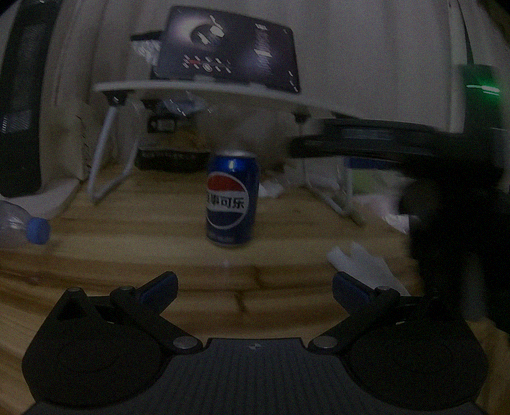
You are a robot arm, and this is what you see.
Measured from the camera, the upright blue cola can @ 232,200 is 27.0 centimetres away.
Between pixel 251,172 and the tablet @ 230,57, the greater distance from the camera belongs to the tablet @ 230,57.
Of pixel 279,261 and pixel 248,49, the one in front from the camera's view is pixel 279,261.
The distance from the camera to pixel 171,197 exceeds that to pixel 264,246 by 13.2 centimetres.
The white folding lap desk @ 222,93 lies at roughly 32.1 centimetres from the camera.
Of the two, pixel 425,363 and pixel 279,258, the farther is pixel 279,258.
